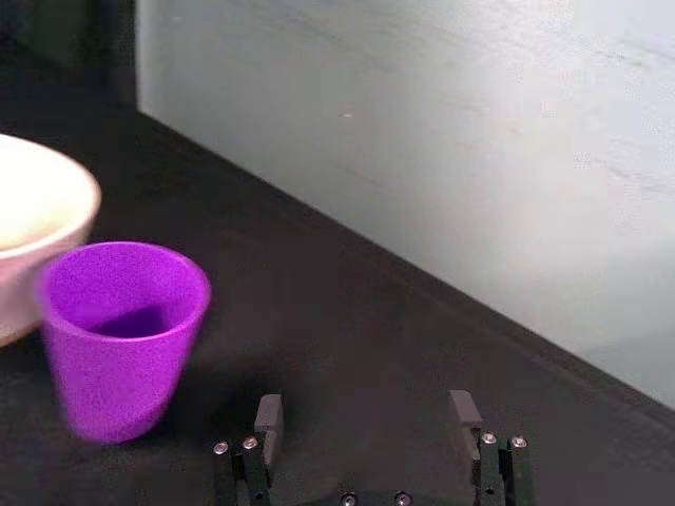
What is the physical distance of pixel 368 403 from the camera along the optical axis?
28.3cm

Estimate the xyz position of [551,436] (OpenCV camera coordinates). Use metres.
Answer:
(0.163, 0.140, 0.314)

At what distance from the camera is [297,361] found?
0.953 feet

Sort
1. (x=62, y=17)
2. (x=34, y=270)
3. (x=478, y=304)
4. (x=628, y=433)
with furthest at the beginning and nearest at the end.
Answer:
1. (x=62, y=17)
2. (x=478, y=304)
3. (x=628, y=433)
4. (x=34, y=270)

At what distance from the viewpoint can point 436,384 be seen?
317 millimetres

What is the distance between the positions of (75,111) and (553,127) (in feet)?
2.065

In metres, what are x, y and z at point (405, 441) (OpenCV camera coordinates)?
(0.045, 0.123, 0.270)

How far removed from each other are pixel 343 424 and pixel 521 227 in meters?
0.519

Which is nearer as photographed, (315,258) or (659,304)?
(315,258)

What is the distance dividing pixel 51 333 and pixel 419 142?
62.2 cm

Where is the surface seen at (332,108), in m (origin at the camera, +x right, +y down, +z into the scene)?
(-0.007, -0.256, 0.729)

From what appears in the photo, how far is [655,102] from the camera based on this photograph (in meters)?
0.535

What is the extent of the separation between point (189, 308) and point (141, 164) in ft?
0.973

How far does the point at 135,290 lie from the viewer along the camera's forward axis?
0.206 meters

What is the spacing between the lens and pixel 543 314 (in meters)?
0.701

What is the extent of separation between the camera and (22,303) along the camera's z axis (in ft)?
0.659

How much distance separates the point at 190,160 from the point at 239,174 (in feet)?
0.188

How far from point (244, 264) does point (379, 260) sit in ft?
0.459

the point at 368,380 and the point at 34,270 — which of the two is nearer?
the point at 34,270

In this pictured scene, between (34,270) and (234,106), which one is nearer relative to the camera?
(34,270)

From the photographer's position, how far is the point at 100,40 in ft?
2.467

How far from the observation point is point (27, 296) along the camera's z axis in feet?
0.654

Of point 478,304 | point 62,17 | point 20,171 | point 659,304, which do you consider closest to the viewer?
point 20,171
